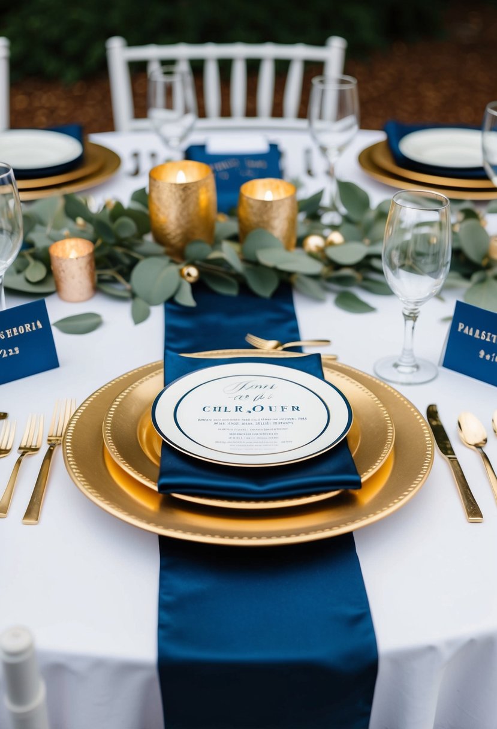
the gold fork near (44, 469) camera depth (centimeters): 112.0
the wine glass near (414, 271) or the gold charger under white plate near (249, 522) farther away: wine glass
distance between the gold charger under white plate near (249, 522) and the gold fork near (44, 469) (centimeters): 22.5
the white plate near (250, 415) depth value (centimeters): 110.0
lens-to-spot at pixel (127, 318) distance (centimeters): 144.4
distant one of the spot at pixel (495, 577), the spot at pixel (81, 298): spot at pixel (81, 298)
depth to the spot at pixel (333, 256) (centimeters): 148.8
